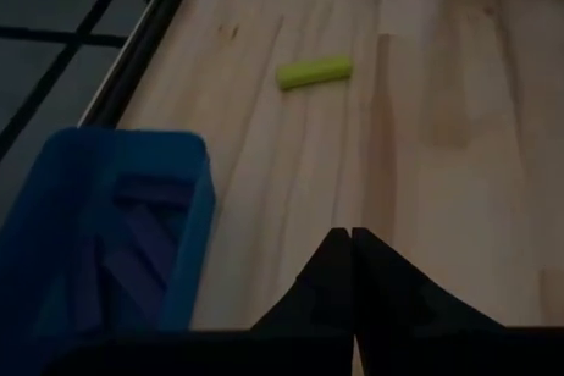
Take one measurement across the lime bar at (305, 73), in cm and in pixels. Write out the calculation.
True size ≈ 7.7 cm
Opposite edges: (278, 79), (352, 63)
Apparent size = sqrt((352 - 278)^2 + (79 - 63)^2) = 76 px
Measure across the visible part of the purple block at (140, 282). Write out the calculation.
True size ≈ 2.0 cm
Opposite edges: (128, 293), (151, 275)
Apparent size = sqrt((151 - 128)^2 + (293 - 275)^2) = 29 px
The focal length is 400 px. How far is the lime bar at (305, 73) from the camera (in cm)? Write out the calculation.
Depth = focal length * true size / apparent size = 400 * 7.7 / 76 = 40.5 cm
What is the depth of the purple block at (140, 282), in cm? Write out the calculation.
Depth = focal length * true size / apparent size = 400 * 2.0 / 29 = 27.6 cm
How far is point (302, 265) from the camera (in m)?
0.308
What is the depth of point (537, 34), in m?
0.437
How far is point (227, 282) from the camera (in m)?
0.303
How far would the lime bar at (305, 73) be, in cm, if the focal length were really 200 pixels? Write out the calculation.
Depth = focal length * true size / apparent size = 200 * 7.7 / 76 = 20.3 cm
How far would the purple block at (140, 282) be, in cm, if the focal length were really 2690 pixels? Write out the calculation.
Depth = focal length * true size / apparent size = 2690 * 2.0 / 29 = 185.5 cm
